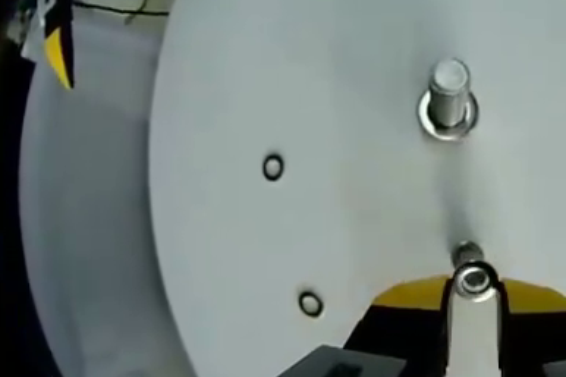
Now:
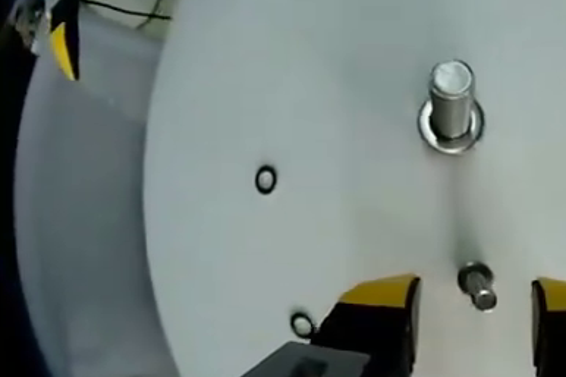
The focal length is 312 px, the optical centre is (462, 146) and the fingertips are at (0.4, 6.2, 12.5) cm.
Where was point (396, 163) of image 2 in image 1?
[394, 152]
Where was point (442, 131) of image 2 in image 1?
[439, 120]
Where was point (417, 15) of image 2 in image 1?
[412, 8]
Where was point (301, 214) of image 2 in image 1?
[306, 200]
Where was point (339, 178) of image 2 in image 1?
[341, 165]
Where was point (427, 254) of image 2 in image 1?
[423, 236]
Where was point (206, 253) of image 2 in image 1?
[214, 240]
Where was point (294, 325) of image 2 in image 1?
[301, 304]
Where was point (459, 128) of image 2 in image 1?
[455, 117]
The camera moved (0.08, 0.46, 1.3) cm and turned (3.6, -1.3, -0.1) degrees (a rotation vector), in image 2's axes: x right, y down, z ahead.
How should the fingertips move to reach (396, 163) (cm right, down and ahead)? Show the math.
Same point in image 1: (394, 152)
Lens distortion: small
Without the rotation = (394, 152) rotated by (-3.6, 1.3, 0.1) degrees = (401, 171)
Shift in y = 171 - 163 = 8 px, too small to triangulate
Depth by eye ≈ 17.7 cm
Right of the camera = (x - centre x) · depth / focal length = (396 - 462) · 17.7 / 312 = -3.7 cm
Down from the camera = (y - centre y) · depth / focal length = (163 - 146) · 17.7 / 312 = 1.0 cm
Offset = (right, down, depth) - fingertips = (-3.7, 1.0, 17.7) - (0.4, 6.2, 12.5) = (-4.1, -5.2, 5.2) cm
Between the fingers? no
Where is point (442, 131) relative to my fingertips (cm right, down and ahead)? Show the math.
Same point in image 1: (439, 120)
Lens distortion: small
Without the rotation = (439, 120) rotated by (-3.6, 1.3, 0.1) degrees = (446, 140)
Shift in y = 140 - 131 = 9 px, too small to triangulate
Depth by eye ≈ 15.9 cm
Right of the camera = (x - centre x) · depth / focal length = (442 - 462) · 15.9 / 312 = -1.0 cm
Down from the camera = (y - centre y) · depth / focal length = (131 - 146) · 15.9 / 312 = -0.8 cm
Offset = (right, down, depth) - fingertips = (-1.0, -0.8, 15.9) - (0.4, 6.2, 12.5) = (-1.4, -7.0, 3.4) cm
Between the fingers? no
